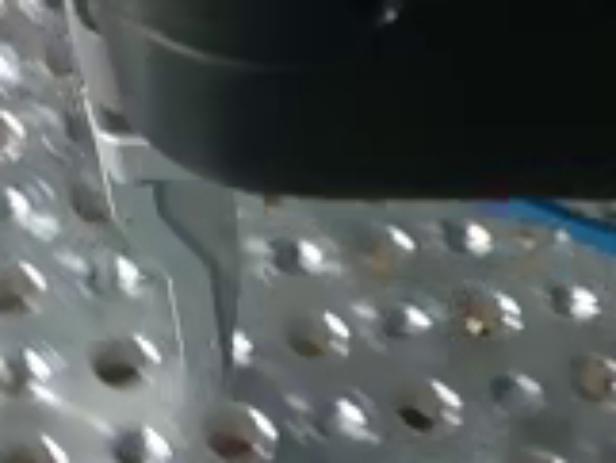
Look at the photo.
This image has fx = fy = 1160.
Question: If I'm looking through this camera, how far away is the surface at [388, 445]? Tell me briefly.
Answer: From the lens, the surface at [388, 445] is about 16.7cm away.

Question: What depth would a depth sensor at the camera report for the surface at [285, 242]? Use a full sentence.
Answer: From the viewpoint of this photo, the surface at [285, 242] is 18.3cm away.

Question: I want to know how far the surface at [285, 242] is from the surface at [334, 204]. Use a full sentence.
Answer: The vector from the surface at [285, 242] to the surface at [334, 204] has a length of 1.1cm.

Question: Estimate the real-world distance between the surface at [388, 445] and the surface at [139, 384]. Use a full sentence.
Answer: The Euclidean distance from the surface at [388, 445] to the surface at [139, 384] measures 3.7cm.

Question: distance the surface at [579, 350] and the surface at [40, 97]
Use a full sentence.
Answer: The surface at [40, 97] lies at a distance from the surface at [579, 350] of about 9.5cm.

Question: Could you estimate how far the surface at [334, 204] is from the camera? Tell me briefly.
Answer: Measured from the camera, the surface at [334, 204] is 18.8cm away.

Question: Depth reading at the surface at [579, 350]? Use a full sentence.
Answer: The distance between the camera and the surface at [579, 350] comes out to 18.0cm.

